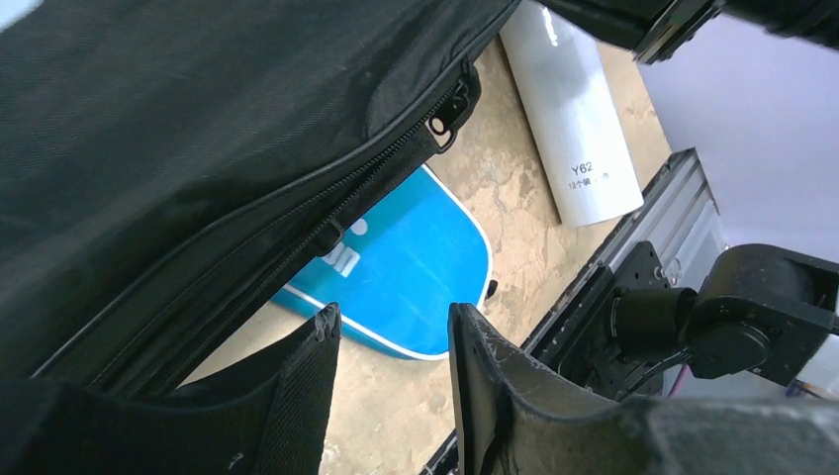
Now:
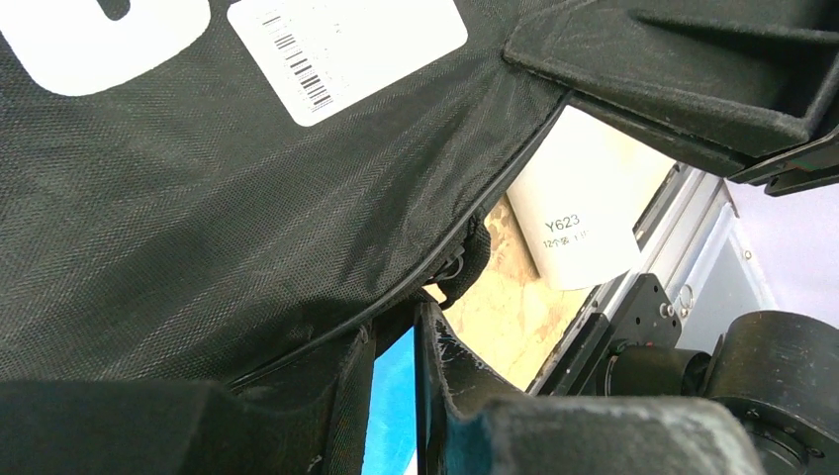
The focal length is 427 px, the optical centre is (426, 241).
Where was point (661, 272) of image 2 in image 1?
[656, 243]
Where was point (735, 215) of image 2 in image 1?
[717, 212]
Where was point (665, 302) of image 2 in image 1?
[658, 266]
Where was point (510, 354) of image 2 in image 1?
[535, 280]
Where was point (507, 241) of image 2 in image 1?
[535, 190]
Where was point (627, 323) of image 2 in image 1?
[628, 276]
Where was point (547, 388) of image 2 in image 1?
[561, 319]
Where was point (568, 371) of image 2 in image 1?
[580, 305]
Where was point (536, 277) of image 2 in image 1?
[558, 223]
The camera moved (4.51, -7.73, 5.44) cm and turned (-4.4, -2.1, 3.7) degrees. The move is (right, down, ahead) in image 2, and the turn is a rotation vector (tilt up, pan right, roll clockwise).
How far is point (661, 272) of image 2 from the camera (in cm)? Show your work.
Same point in image 1: (656, 243)
Lens distortion: small
Corrected for the turn = (656, 243) rotated by (4.4, 2.1, -3.7) degrees = (676, 194)
Shift in y = 194 − 272 = -78 px
Pixels from centre = 194 − 241 = -47 px
Depth = (focal length × move down − pixels from centre × move ahead) / shift = (427 × (-7.73) − (-47) × 5.44) / (-78) = (-3300.71 − (-255.68)) / (-78) = -3045.03 / (-78) = 39.0 cm
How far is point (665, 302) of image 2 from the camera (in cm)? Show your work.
Same point in image 1: (658, 266)
Lens distortion: small
Corrected for the turn = (658, 266) rotated by (4.4, 2.1, -3.7) degrees = (679, 218)
Shift in y = 218 − 302 = -84 px
Pixels from centre = 218 − 241 = -23 px
Depth = (focal length × move down − pixels from centre × move ahead) / shift = (427 × (-7.73) − (-23) × 5.44) / (-84) = (-3300.71 − (-125.12)) / (-84) = -3175.59 / (-84) = 37.8 cm
